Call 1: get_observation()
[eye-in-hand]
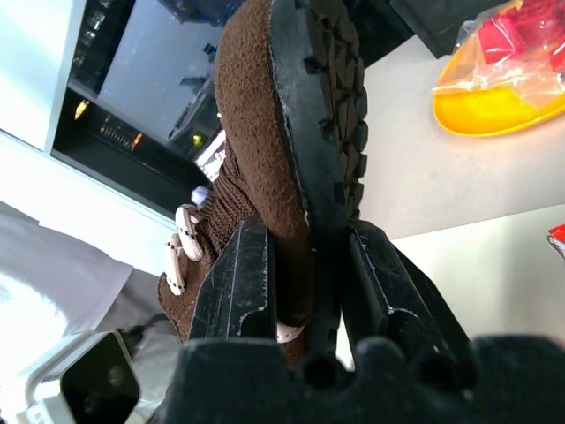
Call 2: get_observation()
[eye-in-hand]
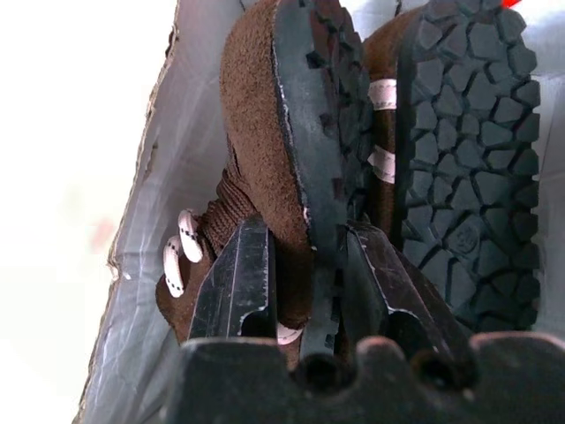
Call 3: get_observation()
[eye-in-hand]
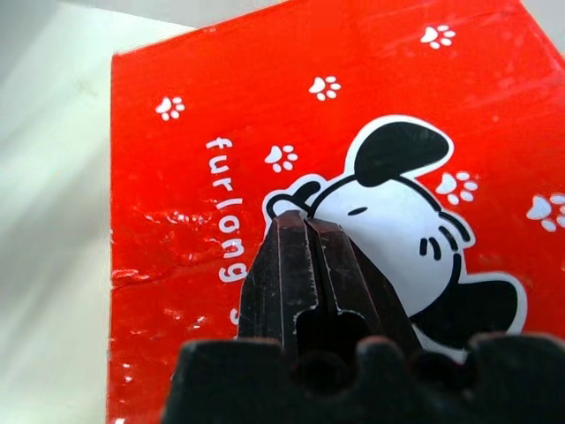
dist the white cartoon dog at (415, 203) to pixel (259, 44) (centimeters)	9.0
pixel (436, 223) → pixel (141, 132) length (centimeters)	11.3
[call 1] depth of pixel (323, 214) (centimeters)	8.1
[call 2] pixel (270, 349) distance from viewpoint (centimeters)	5.5
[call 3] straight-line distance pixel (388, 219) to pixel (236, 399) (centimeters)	7.6
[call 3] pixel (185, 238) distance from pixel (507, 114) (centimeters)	11.4
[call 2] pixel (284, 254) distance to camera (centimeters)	9.0
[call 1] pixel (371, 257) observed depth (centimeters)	7.4
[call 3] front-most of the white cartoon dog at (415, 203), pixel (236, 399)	pixel (236, 399)
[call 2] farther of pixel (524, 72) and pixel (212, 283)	pixel (524, 72)
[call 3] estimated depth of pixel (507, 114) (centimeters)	11.4
